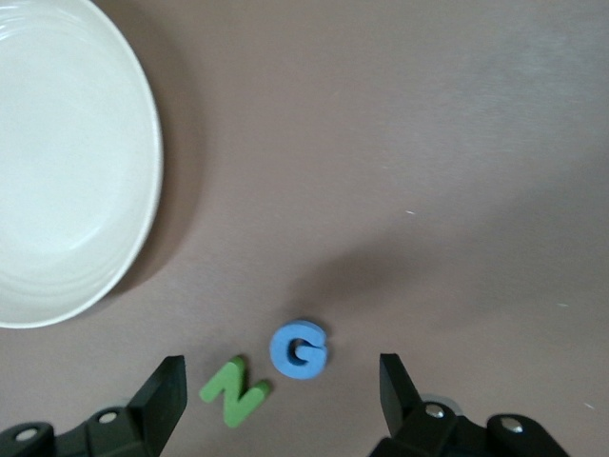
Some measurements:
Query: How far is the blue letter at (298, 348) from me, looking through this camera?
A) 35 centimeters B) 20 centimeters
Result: B) 20 centimeters
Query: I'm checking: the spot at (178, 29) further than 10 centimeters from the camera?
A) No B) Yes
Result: B) Yes
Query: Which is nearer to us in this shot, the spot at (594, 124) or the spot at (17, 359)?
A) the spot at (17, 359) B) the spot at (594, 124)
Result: B) the spot at (594, 124)
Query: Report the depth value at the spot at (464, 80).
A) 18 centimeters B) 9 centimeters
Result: A) 18 centimeters
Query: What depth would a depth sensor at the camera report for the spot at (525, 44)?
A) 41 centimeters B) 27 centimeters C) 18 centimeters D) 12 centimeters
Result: C) 18 centimeters
